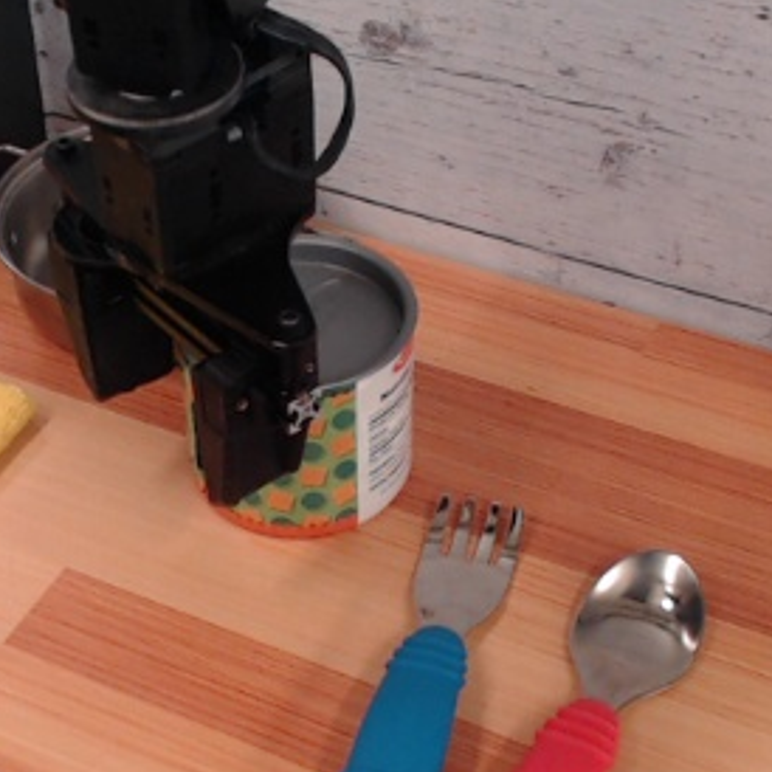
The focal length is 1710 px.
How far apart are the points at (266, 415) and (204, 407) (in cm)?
1.5
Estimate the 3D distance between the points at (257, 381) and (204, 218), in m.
0.040
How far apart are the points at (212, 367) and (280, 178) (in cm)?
4.8
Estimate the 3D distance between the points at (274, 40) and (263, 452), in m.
0.101
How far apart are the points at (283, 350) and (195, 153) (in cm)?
4.8
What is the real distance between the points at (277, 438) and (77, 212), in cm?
7.8
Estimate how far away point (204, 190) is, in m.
0.393
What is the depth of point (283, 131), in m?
0.398
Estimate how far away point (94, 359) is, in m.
0.460
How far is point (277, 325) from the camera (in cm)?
38.6
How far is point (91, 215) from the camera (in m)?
0.423
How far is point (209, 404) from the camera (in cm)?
40.7
